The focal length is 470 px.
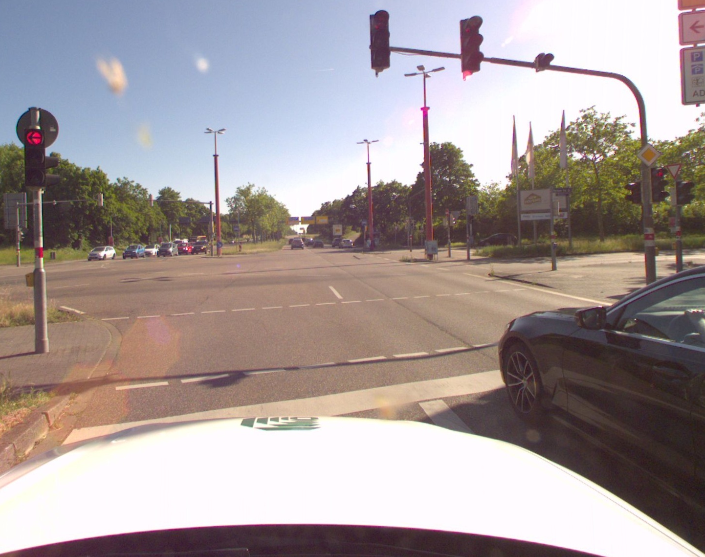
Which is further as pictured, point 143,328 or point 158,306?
point 158,306

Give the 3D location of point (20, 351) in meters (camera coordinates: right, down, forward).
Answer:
(-4.86, 1.07, 6.32)

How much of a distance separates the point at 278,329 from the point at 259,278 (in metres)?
10.3

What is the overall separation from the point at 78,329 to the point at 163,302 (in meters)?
3.74

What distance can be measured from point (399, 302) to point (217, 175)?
127 ft

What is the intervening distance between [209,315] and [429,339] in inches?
182

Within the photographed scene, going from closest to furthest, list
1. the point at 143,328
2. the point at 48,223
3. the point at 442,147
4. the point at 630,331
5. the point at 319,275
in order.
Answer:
the point at 630,331 → the point at 143,328 → the point at 319,275 → the point at 48,223 → the point at 442,147

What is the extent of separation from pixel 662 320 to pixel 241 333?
5.85 metres

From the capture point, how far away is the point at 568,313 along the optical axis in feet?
11.2

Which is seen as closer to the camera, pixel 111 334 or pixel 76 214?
pixel 111 334

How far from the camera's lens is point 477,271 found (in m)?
21.5

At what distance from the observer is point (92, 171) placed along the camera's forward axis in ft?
194

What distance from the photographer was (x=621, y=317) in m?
3.39

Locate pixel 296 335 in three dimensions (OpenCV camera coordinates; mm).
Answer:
(-990, 924, 7876)

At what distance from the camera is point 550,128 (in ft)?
134

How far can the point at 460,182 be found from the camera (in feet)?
213

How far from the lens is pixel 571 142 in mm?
39408

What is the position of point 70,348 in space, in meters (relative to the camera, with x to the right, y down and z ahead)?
(-4.19, 1.05, 6.53)

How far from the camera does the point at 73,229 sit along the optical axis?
61.6 meters

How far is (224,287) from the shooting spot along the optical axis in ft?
50.1

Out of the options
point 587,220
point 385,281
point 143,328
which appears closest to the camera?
point 143,328

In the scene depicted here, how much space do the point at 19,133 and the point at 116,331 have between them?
361cm

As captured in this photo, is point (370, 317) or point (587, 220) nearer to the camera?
point (370, 317)
